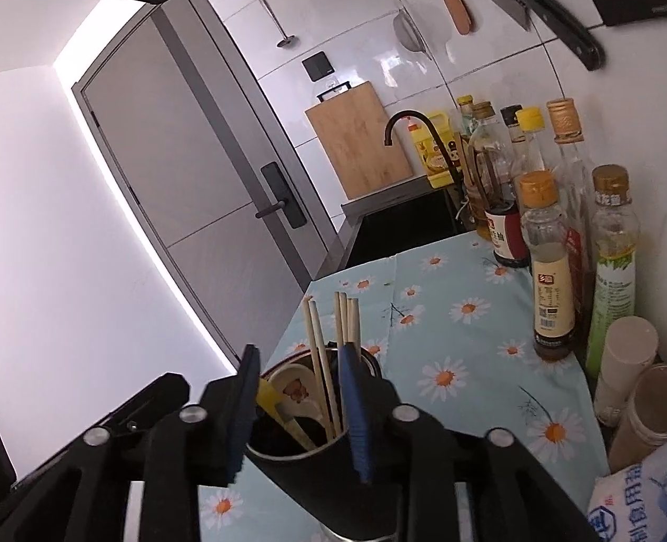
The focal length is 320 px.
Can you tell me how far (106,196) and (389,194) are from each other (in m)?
1.37

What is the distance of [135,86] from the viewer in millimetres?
1098

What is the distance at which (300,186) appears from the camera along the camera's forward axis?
3.974ft

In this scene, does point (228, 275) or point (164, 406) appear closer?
point (164, 406)

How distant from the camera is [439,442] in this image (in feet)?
0.22

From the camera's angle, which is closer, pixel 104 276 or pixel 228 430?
pixel 228 430

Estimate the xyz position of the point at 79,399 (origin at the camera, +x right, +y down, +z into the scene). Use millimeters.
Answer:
(-1056, 553, 972)

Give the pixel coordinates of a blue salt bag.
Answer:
[659,515]

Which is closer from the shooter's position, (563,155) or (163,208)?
(563,155)

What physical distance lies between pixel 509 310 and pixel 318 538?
36.3 cm

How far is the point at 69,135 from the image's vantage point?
3.746 ft

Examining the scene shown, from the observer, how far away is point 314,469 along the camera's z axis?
15.2 cm

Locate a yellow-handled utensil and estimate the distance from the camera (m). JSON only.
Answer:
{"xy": [272, 394], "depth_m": 0.223}

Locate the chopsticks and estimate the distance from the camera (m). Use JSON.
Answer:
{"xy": [317, 341], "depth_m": 0.235}

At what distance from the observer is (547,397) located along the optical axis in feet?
0.85

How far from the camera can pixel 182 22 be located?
36.47 inches

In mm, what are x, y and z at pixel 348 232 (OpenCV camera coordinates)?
(48, -124, 1032)

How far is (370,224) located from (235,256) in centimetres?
68.5

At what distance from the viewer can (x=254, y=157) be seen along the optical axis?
3.906ft

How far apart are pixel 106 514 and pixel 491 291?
504 millimetres
